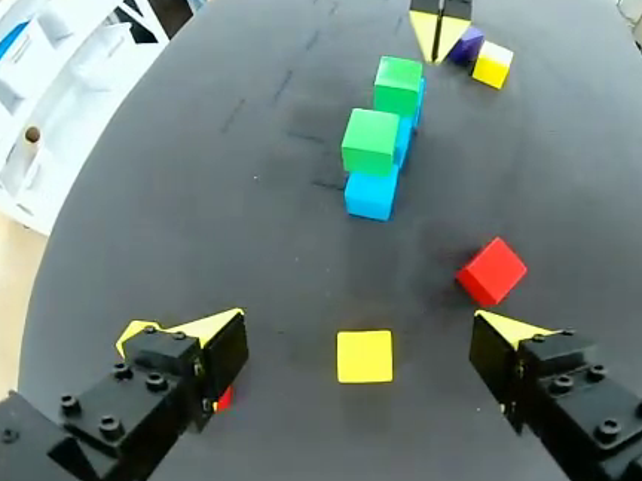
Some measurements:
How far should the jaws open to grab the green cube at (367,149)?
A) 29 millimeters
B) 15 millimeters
A

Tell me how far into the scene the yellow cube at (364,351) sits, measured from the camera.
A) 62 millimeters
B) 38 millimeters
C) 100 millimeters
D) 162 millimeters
D

